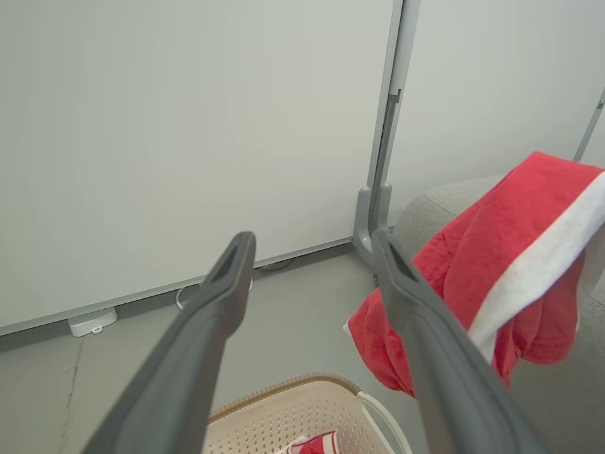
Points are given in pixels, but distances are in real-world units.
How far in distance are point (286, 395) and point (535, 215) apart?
42.0cm

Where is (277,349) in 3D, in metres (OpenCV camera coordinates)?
(-0.053, 0.270, 0.689)

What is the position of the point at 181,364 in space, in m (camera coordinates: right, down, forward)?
(-0.025, 0.028, 0.064)

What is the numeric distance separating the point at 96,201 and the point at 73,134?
126 millimetres

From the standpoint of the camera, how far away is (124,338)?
0.707 m

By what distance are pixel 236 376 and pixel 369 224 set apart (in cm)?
56.5

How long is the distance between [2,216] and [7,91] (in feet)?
0.695

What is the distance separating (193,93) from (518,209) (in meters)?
0.574

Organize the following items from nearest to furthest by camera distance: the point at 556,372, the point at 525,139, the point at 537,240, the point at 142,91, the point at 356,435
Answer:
the point at 537,240
the point at 556,372
the point at 356,435
the point at 142,91
the point at 525,139

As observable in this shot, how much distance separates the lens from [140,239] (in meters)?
0.664

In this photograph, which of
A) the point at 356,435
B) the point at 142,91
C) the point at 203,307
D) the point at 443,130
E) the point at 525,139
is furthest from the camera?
the point at 525,139

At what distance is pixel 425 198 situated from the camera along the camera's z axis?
617mm

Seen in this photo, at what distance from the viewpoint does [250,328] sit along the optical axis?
0.735 meters

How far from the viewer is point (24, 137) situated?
0.498m

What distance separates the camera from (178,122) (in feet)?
1.921

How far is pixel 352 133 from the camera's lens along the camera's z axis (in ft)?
2.511

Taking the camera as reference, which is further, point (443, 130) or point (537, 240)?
point (443, 130)

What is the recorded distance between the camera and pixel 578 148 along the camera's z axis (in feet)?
3.988

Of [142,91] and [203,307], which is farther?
[142,91]

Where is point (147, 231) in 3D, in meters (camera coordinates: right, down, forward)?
(-0.324, 0.009, 0.663)

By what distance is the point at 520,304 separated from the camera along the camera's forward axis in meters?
0.140

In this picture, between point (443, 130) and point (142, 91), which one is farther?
point (443, 130)

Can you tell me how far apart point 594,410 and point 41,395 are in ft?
2.883
